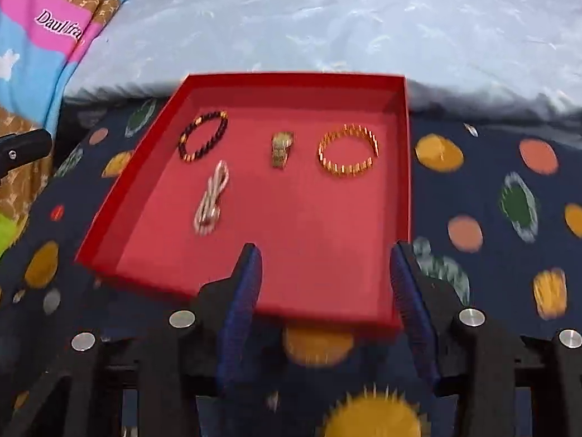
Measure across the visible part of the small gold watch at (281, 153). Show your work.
Real size ≈ 3.7 cm
Edges: (280, 169), (283, 131)
Size in the image = √((283 − 280)² + (169 − 131)²) = 38 px
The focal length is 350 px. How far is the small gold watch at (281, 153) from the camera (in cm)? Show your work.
Depth = focal length × real size ÷ size in the image = 350 × 3.7 ÷ 38 = 34.1 cm
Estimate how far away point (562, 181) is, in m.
0.29
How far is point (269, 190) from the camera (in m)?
0.31
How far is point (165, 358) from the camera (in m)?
0.06
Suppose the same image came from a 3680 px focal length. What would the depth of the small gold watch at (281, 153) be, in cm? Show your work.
Depth = focal length × real size ÷ size in the image = 3680 × 3.7 ÷ 38 = 358.3 cm
